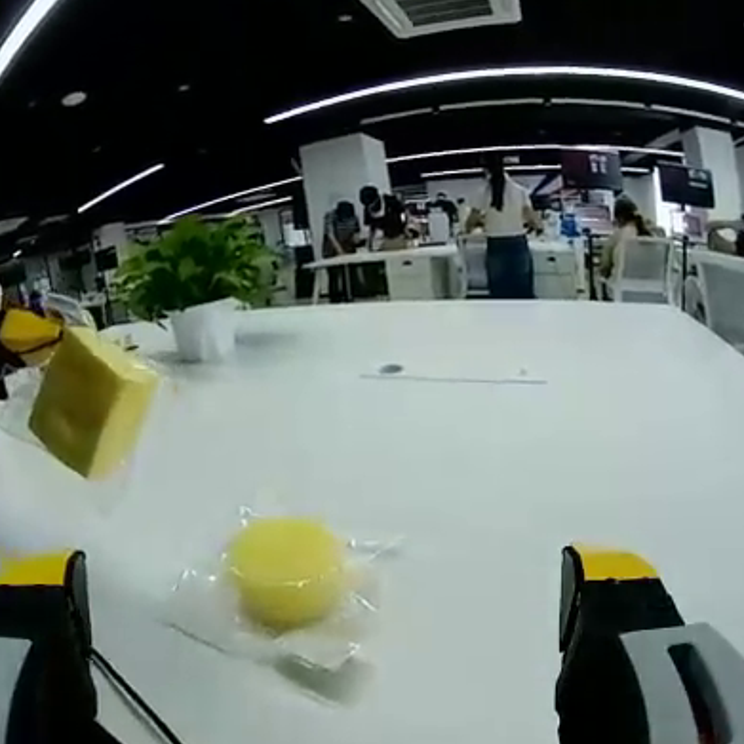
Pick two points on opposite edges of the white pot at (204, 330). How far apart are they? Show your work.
True size ≈ 13.9 cm
Edges: (176, 340), (235, 326)
Size in the image = sqrt((235 - 176)^2 + (340 - 326)^2) = 61 px
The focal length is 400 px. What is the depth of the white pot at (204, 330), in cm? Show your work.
Depth = focal length * true size / size in the image = 400 * 13.9 / 61 = 91.1 cm
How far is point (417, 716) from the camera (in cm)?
15.3
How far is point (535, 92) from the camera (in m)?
3.310
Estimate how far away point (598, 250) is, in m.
2.449
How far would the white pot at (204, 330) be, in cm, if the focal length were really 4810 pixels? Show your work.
Depth = focal length * true size / size in the image = 4810 * 13.9 / 61 = 1096.0 cm
